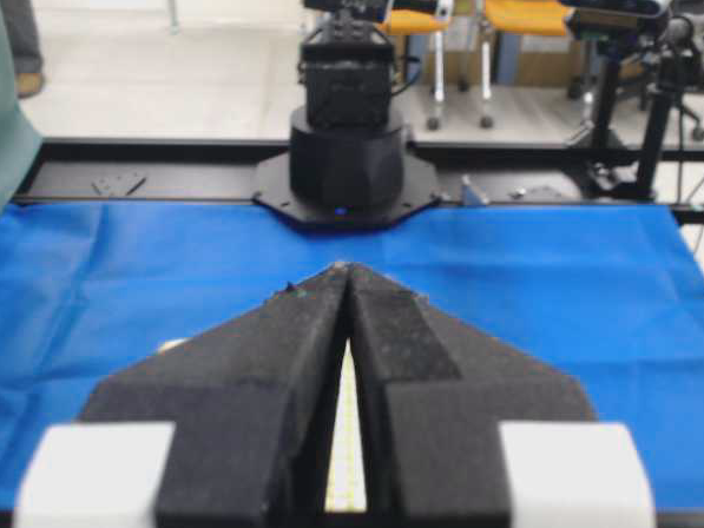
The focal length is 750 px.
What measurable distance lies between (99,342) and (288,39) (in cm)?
369.4

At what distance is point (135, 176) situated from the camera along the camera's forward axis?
855 mm

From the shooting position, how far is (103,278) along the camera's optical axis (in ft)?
2.225

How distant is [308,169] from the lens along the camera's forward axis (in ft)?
2.491

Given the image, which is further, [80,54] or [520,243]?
[80,54]

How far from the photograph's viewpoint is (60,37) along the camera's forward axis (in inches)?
158.34

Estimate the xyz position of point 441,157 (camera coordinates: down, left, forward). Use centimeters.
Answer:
(-13.0, -10.9, 91.7)

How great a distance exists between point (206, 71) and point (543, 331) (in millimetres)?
3242

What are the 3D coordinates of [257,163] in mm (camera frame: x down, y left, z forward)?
(-120, 112, 894)

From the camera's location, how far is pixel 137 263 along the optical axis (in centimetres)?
70.0

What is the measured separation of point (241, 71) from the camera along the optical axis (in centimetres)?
360.2

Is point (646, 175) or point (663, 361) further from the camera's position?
point (646, 175)

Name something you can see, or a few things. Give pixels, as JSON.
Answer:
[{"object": "towel", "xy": [348, 451]}]

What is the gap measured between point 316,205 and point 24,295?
29.0cm

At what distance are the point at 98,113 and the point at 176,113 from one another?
0.322 meters

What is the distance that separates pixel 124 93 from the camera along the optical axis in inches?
130.37

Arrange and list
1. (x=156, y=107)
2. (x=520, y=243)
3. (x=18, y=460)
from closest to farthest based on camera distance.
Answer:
1. (x=18, y=460)
2. (x=520, y=243)
3. (x=156, y=107)

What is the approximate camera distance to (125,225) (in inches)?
29.80
